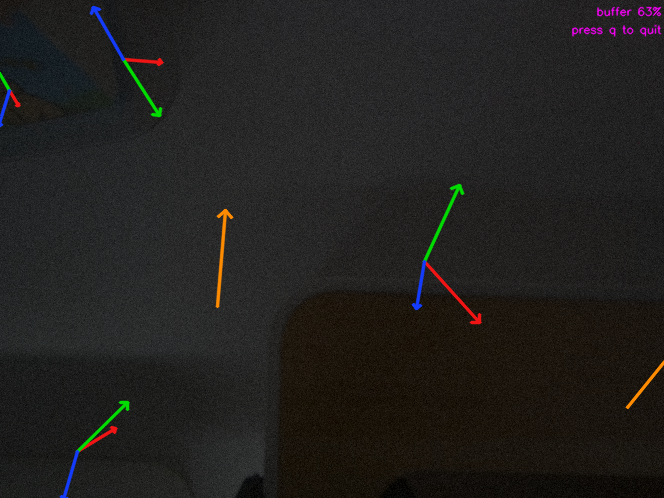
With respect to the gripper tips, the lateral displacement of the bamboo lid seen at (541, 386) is 0.052 m to the right.
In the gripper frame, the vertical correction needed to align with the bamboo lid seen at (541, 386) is 0.035 m up.
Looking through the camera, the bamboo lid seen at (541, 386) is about 0.081 m away.
